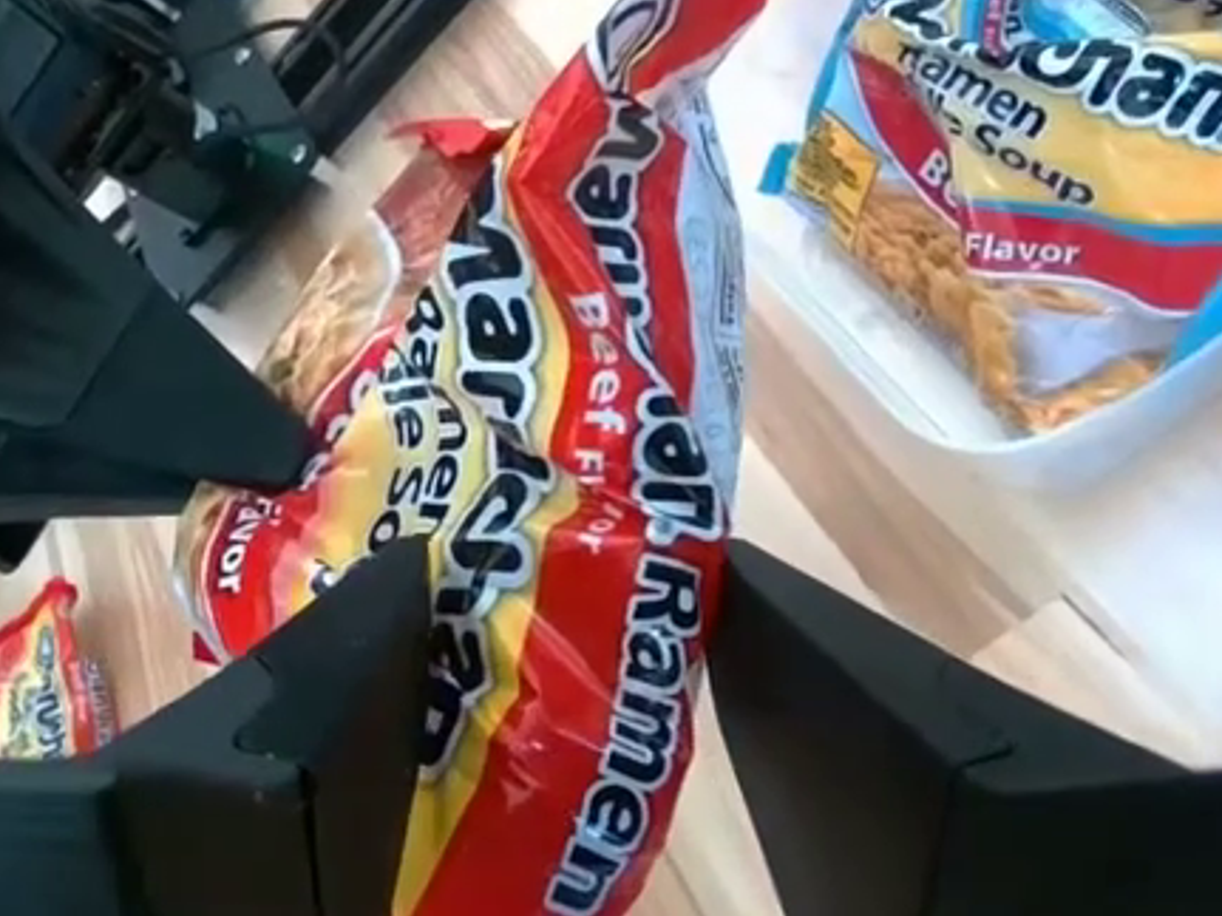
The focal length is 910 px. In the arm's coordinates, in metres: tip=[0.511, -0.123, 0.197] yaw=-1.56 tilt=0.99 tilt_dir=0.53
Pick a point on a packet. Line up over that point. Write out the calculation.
Packet: at (557, 560)
Going straight down, the gripper lands at: (568, 575)
Offset right in the image ≈ 0.008 m
Offset up in the image ≈ -0.003 m
Image right, in the arm's axes = (cos(yaw), sin(yaw)) = (cos(-1.56), sin(-1.56)) = (0.011, -1.000)
Image up, in the arm's axes = (-sin(yaw), cos(yaw)) = (1.000, 0.011)
Move = offset right × image right + offset up × image up = 0.008 × (0.011, -1.000) + (-0.003) × (1.000, 0.011) = (-0.003, -0.008) m
Goal = tip + move = (0.511, -0.123) + (-0.003, -0.008) = (0.508, -0.131) m
Length of the move = √((-0.003)² + (-0.008)²) = 0.009 m
Already lined up (within 0.02 m)? 0.009 < 0.02, so yes
